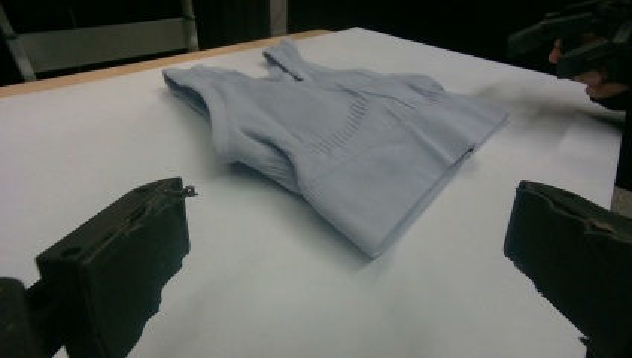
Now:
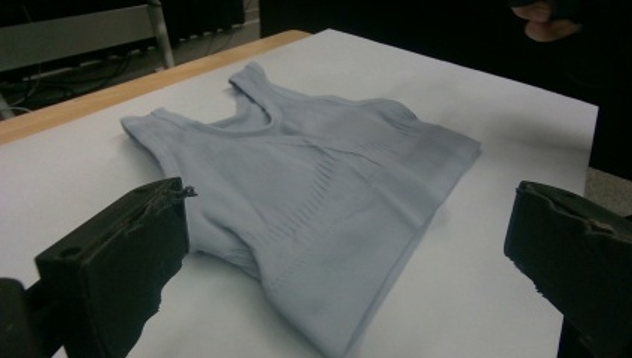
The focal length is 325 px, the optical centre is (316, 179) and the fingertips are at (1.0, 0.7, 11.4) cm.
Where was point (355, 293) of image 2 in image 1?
[388, 206]
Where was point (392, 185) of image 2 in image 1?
[424, 126]
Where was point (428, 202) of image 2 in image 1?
[460, 143]
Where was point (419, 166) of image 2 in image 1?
[451, 115]
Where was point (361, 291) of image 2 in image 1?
[394, 206]
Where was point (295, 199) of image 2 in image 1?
[330, 126]
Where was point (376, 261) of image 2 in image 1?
[408, 187]
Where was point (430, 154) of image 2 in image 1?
[458, 115]
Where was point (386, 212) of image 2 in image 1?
[418, 148]
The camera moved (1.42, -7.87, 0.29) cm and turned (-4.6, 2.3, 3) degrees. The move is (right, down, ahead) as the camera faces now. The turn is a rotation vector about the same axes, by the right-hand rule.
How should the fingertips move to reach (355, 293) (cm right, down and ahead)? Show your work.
Match in image 1: (388, 206)
Lens distortion: small
Without the rotation = (388, 206) rotated by (4.6, -2.3, -3) degrees = (375, 176)
Disparity in y = 176 - 293 = -117 px
Pixels from centre = 176 - 179 = -3 px
Depth = (focal length · move down - pixels from centre · move ahead) / disparity = (325 · (-7.87) - (-3) · 0.29) / (-117) = (-2557.75 - (-0.87)) / (-117) = -2556.88 / (-117) = 21.9 cm
Right of the camera = (x - centre x) · depth / focal length = (355 - 316) · 21.9 / 325 = 2.6 cm
Down from the camera = (y - centre y) · depth / focal length = (293 - 179) · 21.9 / 325 = 7.7 cm
From the fingertips = (right, down, depth) - fingertips = (2.6, 7.7, 21.9) - (1.0, 0.7, 11.4) = (1.6, 7.0, 10.5) cm
Between the fingers? no
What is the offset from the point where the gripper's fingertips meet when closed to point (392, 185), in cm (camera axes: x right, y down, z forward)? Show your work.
Match in image 1: (424, 126)
Lens distortion: small
Without the rotation = (424, 126) rotated by (4.6, -2.3, -3) degrees = (408, 94)
Disparity in y = 94 - 185 = -91 px
Pixels from centre = 94 - 179 = -85 px
Depth = (focal length · move down - pixels from centre · move ahead) / disparity = (325 · (-7.87) - (-85) · 0.29) / (-91) = (-2557.75 - (-24.65)) / (-91) = -2533.1 / (-91) = 27.8 cm
Right of the camera = (x - centre x) · depth / focal length = (392 - 316) · 27.8 / 325 = 6.5 cm
Down from the camera = (y - centre y) · depth / focal length = (185 - 179) · 27.8 / 325 = 0.5 cm
From the fingertips = (right, down, depth) - fingertips = (6.5, 0.5, 27.8) - (1.0, 0.7, 11.4) = (5.5, -0.2, 16.4) cm
Between the fingers? no
